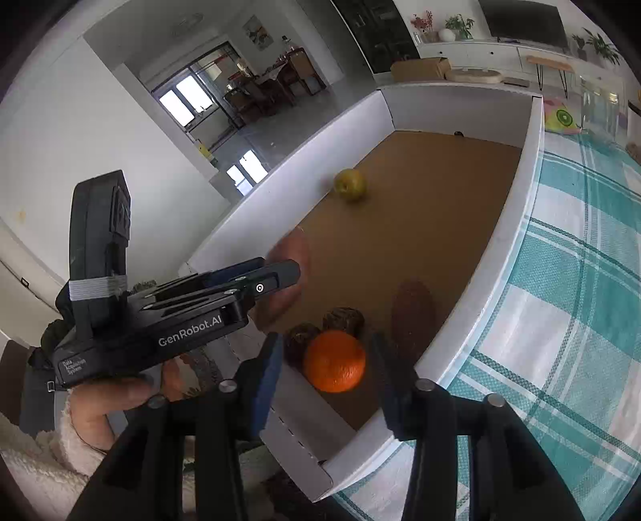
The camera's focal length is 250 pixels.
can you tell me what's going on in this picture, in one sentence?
someone is holding a black gripper over an open box with an orange and other produce in it, next to a checked cloth in a home.

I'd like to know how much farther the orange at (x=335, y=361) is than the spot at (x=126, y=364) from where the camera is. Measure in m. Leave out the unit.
0.067

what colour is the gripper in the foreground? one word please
black

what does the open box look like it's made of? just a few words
cardboard, white on the inner sides

